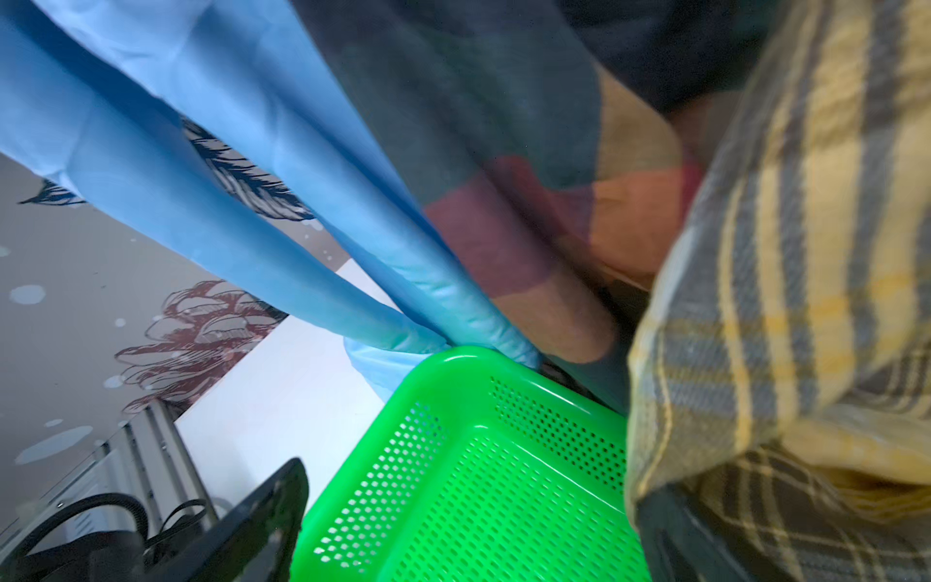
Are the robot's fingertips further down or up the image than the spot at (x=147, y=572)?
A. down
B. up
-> B.
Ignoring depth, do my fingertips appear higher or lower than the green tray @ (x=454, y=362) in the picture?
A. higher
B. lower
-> B.
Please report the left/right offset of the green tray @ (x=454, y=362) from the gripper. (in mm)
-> 13 millimeters left
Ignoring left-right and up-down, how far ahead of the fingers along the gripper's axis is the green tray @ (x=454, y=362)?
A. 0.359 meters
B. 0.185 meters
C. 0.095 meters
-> B.
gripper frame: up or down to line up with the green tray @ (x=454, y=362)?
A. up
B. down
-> B.
